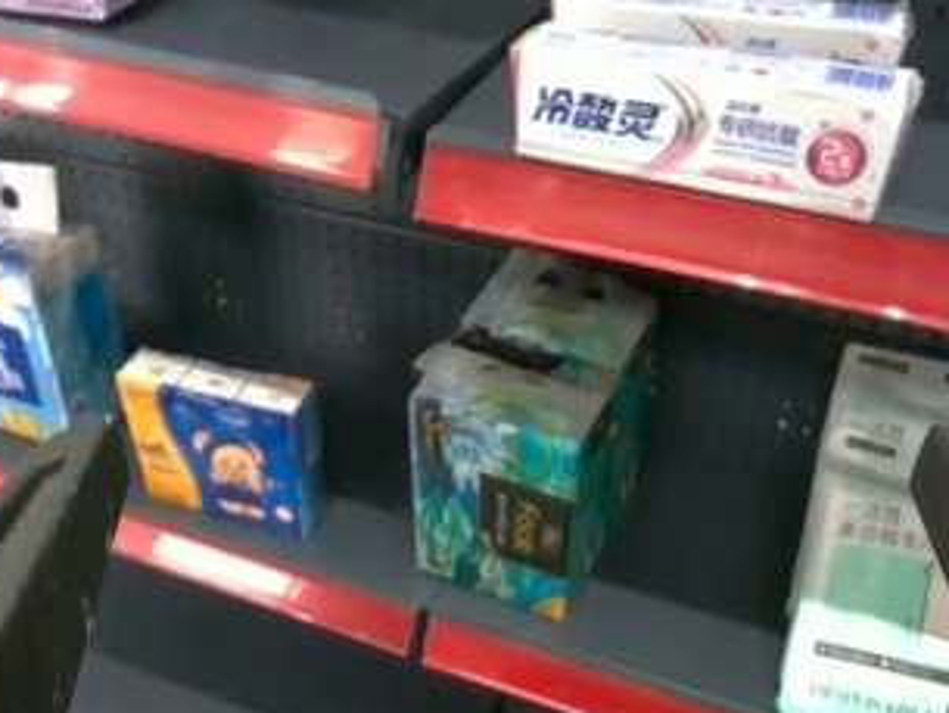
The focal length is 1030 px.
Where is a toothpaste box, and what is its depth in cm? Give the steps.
Pixel: (773, 129)
Opposite edges: (518, 99), (897, 146)
Span in the image = √((897 − 518)² + (146 − 99)²) = 382 px
Real span ≈ 18.4 cm
Distance from the camera = focal length × real span ÷ span in the image = 1030 × 18.4 ÷ 382 = 49.6 cm
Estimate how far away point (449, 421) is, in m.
0.72
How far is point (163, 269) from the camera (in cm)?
101.8
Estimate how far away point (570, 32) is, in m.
0.51
